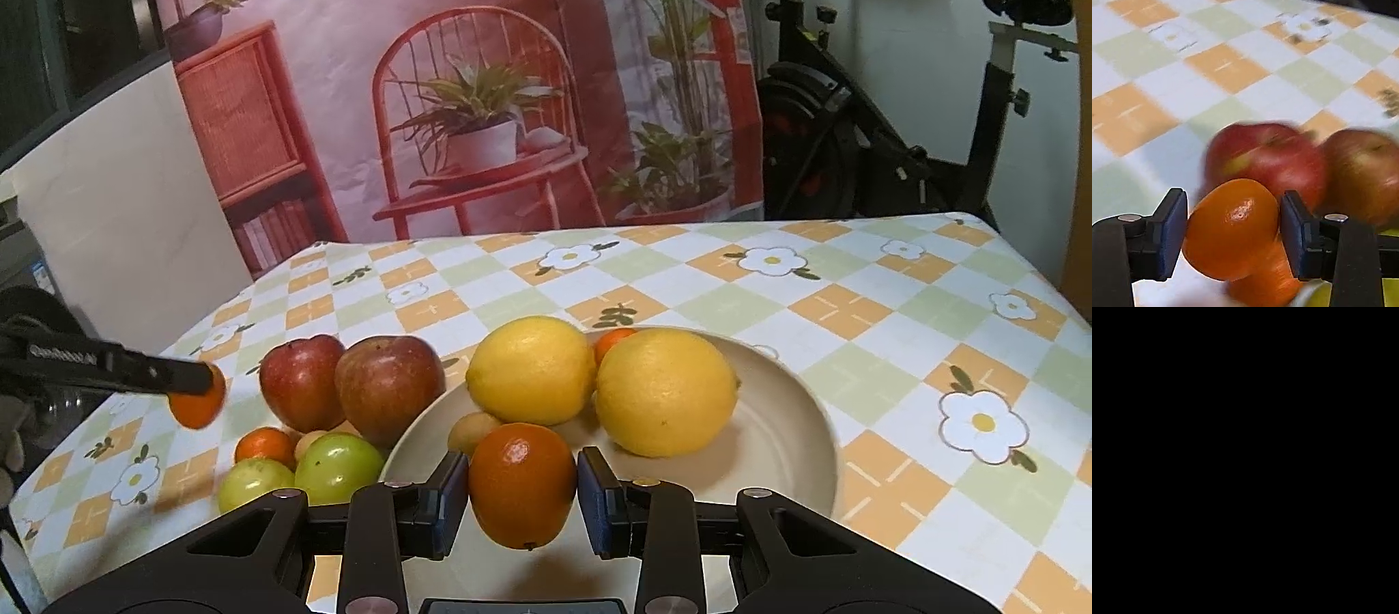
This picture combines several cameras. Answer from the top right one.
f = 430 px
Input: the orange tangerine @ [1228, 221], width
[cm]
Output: About 3.1 centimeters, judging by the image.
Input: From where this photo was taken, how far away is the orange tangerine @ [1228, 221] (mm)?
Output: The orange tangerine @ [1228, 221] sits about 142 millimeters away.
